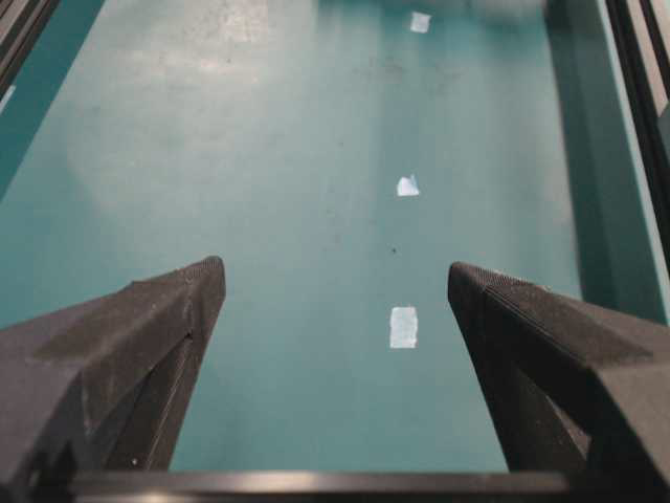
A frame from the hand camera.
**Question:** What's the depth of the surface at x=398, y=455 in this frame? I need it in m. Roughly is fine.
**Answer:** 0.23 m

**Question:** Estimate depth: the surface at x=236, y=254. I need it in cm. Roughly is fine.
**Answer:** 27 cm

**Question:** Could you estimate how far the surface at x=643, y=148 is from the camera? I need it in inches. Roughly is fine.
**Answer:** 12 in

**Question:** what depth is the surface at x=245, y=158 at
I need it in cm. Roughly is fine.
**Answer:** 30 cm

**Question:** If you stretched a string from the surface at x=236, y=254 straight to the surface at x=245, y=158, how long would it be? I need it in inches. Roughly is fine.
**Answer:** 2 in

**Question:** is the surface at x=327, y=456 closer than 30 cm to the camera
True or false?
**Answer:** true

